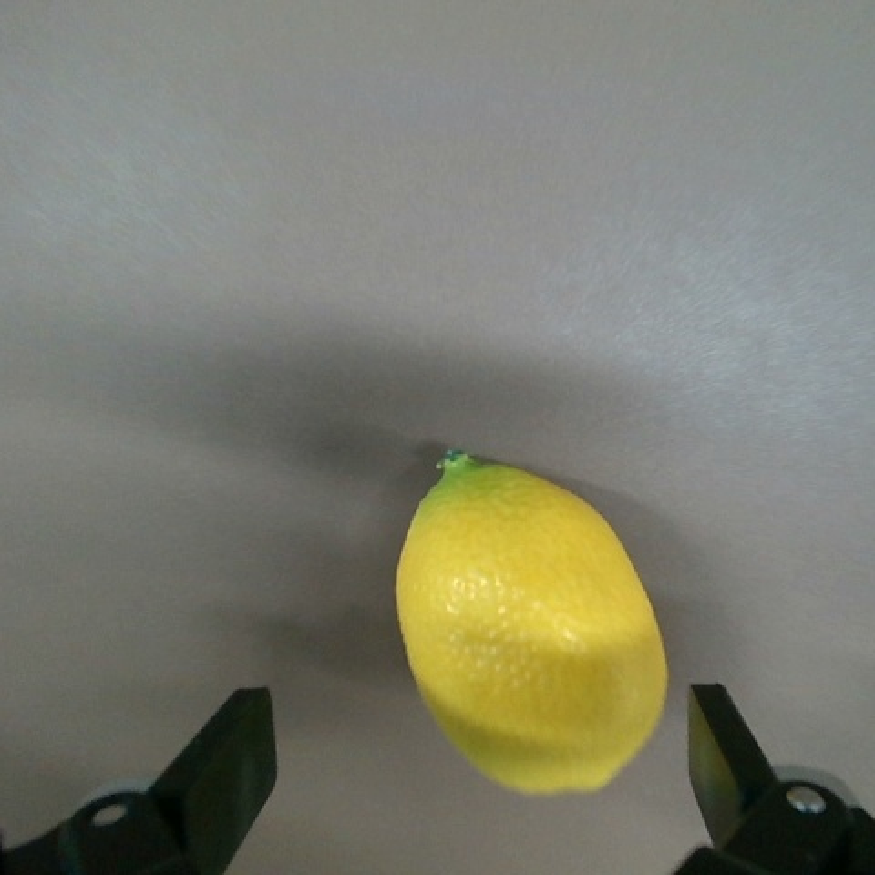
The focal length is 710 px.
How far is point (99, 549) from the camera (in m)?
0.226
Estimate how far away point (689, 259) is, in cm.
20.2
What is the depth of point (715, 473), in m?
0.208
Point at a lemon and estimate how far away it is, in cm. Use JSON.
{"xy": [527, 618], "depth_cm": 15.7}
